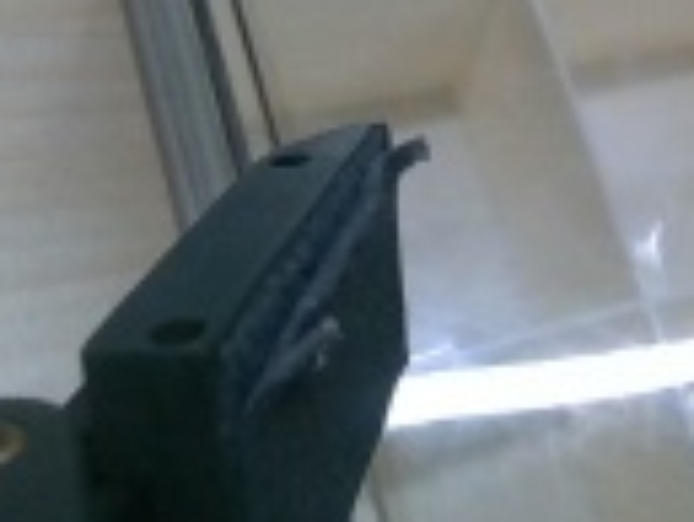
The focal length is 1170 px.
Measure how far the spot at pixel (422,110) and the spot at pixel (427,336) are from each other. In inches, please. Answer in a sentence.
The straight-line distance between the spot at pixel (422,110) and the spot at pixel (427,336) is 1.8 in.
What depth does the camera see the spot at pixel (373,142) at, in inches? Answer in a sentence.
The camera is separated from the spot at pixel (373,142) by 3.9 in.
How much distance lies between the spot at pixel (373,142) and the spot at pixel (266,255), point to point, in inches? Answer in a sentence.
The straight-line distance between the spot at pixel (373,142) and the spot at pixel (266,255) is 0.8 in.
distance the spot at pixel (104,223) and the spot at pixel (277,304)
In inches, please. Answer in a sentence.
The 3D distance between the spot at pixel (104,223) and the spot at pixel (277,304) comes to 5.7 in.
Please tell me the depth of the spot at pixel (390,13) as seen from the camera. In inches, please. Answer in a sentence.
Relative to the camera, the spot at pixel (390,13) sits at a depth of 7.8 in.
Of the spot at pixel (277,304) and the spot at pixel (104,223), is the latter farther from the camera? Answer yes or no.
yes
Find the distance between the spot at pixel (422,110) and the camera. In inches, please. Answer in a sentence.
The spot at pixel (422,110) appears at a camera distance of 9.0 in.
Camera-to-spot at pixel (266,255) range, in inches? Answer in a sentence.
Relative to the camera, the spot at pixel (266,255) sits at a depth of 3.2 in.
